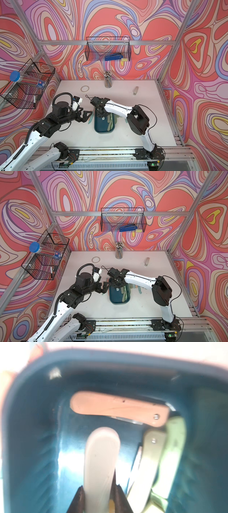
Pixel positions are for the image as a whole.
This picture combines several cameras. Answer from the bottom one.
Along its longest axis, the peach knife located at column 119, row 409 measures 102 mm.
Measured across, the peach knife located at column 119, row 409 comes to 20 mm.
